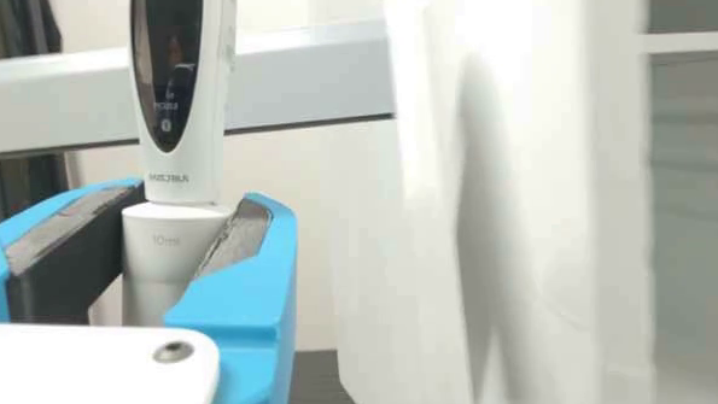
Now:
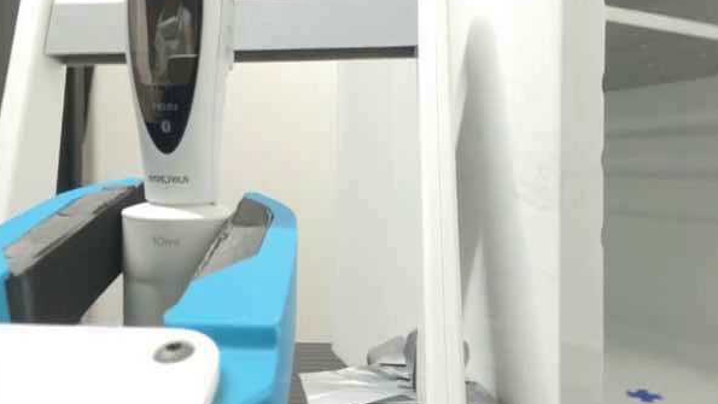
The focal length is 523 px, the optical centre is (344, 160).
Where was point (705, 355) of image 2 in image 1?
out of view
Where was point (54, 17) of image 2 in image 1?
out of view
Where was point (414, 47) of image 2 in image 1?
[390, 112]
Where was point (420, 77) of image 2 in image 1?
[403, 156]
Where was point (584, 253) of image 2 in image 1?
[629, 374]
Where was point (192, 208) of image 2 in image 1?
moved
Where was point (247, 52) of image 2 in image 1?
hidden
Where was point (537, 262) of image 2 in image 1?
[569, 383]
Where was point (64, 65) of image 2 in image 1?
out of view
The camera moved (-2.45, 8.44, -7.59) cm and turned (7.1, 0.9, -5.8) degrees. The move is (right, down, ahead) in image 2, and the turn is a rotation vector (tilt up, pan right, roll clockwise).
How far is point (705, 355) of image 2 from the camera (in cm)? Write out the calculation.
Same point in image 1: out of view, so can't triangulate
Depth by eye ≈ 49.3 cm
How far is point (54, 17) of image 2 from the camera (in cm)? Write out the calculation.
Same point in image 1: out of view, so can't triangulate
Depth by eye ≈ 36.6 cm
